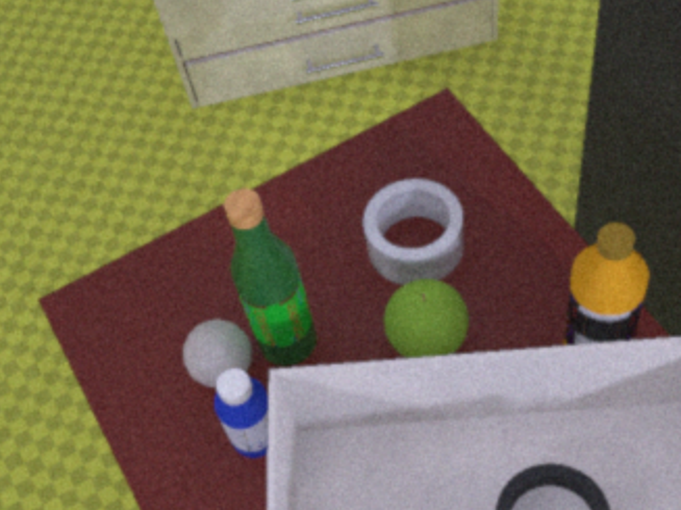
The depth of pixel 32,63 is 229.6 cm.
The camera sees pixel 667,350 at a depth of 88.5 cm.
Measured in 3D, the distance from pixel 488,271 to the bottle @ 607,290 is 20.4 cm.
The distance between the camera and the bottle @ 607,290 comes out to 89.2 cm.
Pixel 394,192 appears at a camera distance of 109.4 cm.
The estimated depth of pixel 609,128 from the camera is 140.8 cm.
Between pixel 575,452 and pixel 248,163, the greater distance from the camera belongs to pixel 248,163.
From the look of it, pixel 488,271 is 108.1 cm from the camera.
